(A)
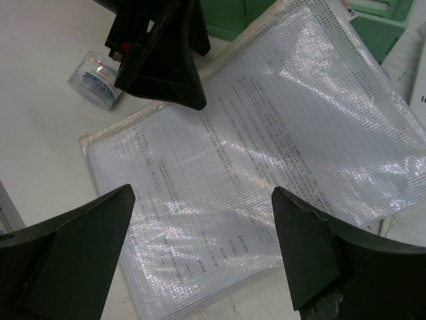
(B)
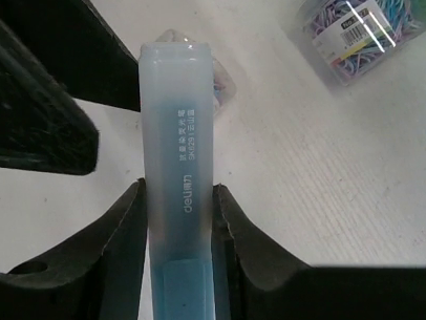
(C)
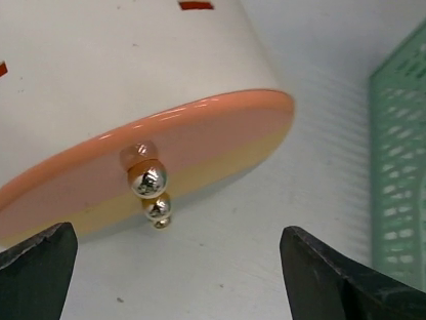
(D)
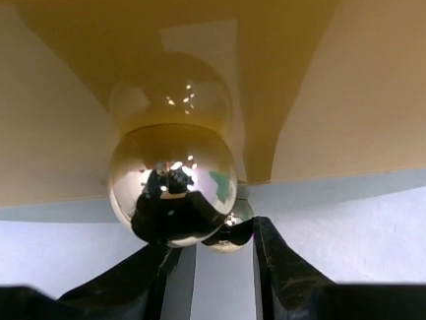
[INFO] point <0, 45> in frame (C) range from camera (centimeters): 20.3
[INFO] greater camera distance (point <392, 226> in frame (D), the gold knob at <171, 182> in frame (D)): point <392, 226> in frame (D)
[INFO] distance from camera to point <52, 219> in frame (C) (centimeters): 24.5
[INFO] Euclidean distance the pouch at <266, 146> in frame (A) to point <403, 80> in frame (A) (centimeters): 19.0
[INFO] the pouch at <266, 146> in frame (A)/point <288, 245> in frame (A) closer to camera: point <288, 245> in frame (A)
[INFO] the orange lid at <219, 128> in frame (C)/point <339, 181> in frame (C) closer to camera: orange lid at <219, 128> in frame (C)
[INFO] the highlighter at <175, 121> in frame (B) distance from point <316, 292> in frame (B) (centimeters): 10.3
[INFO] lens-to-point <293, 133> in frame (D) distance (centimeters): 10.3
